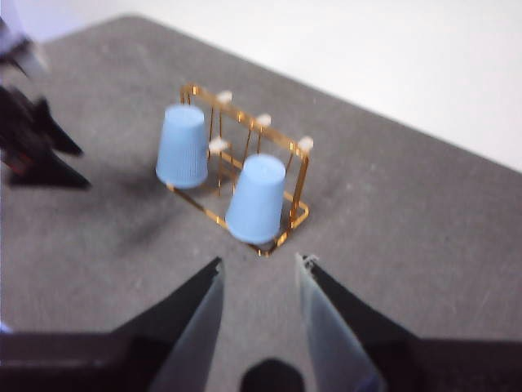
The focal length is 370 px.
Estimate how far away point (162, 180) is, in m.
0.63
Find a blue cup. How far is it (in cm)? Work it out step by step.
Position in the image: (182, 169)
Opposite edges: (181, 104), (181, 188)
Size in the image = 188 - 104 = 84 px
True size ≈ 12.9 cm
Distance from the camera = focal length × true size / size in the image = 370 × 12.9 / 84 = 56.8 cm
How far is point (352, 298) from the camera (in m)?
0.10
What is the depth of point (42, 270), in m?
0.50
